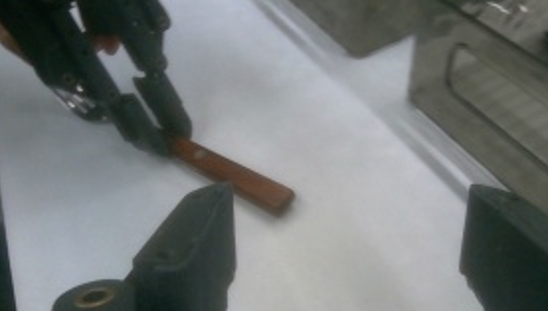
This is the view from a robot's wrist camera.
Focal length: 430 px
Please estimate how far the surface at x=274, y=280 lies from the surface at x=202, y=44. Use millimetres. A rough figure will do.
Answer: approx. 207 mm
Give the depth of the surface at x=457, y=216 relative to the camera. Use millimetres. A rough figure will do.
Answer: approx. 214 mm
Determine whether the surface at x=503, y=262 or the surface at x=202, y=44 is closer to the camera.
Answer: the surface at x=503, y=262
Tell me: the surface at x=274, y=280 or the surface at x=547, y=54, which is nearer the camera?
Answer: the surface at x=274, y=280
